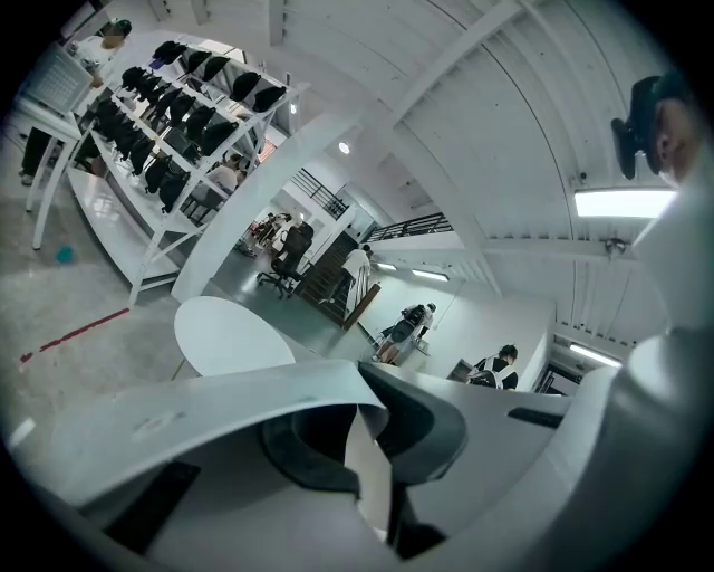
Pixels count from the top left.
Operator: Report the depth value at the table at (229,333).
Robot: About 0.532 meters.
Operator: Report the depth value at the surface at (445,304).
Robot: About 3.585 meters.
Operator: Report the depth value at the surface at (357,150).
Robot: About 5.988 meters.
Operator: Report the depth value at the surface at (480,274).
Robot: About 2.930 meters.
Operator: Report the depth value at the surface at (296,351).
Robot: About 1.606 meters.
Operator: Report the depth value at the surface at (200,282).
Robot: About 1.252 meters.
